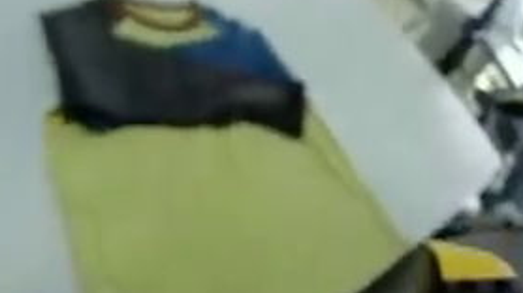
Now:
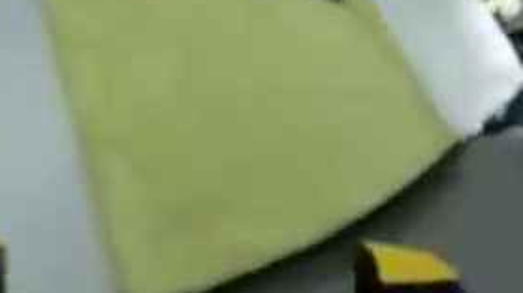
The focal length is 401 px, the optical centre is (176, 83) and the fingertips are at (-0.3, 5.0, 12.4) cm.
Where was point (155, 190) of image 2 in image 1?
out of view
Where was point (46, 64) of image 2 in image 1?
[49, 221]
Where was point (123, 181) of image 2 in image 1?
out of view
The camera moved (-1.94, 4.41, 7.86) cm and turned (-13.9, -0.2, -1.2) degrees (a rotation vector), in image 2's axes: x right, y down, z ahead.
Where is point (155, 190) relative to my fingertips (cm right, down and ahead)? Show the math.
Same point in image 1: out of view, so can't triangulate
Depth: about 21.3 cm
Right of the camera: about -1.2 cm
Down from the camera: about 5.9 cm
From the fingertips = (right, down, depth) - fingertips = (-1.2, 5.9, 21.3) - (-0.3, 5.0, 12.4) = (-0.9, 0.9, 8.9) cm
Is that point where the fingertips would close? no
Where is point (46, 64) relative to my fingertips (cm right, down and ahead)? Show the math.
Same point in image 1: (49, 221)
Lens distortion: too large to triangulate
Depth: about 22.6 cm
Right of the camera: about -7.6 cm
Down from the camera: about -1.1 cm
From the fingertips = (right, down, depth) - fingertips = (-7.6, -1.1, 22.6) - (-0.3, 5.0, 12.4) = (-7.3, -6.1, 10.2) cm
Is that point where the fingertips would close? no
